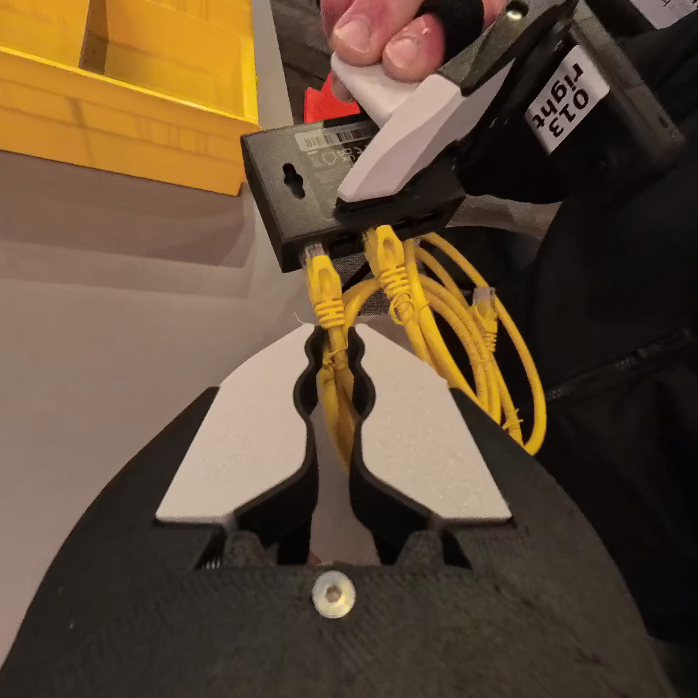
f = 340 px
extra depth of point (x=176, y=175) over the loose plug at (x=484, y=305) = 6 in.
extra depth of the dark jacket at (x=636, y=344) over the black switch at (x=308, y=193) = 5 in.
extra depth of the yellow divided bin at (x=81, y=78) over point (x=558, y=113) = 2 in.
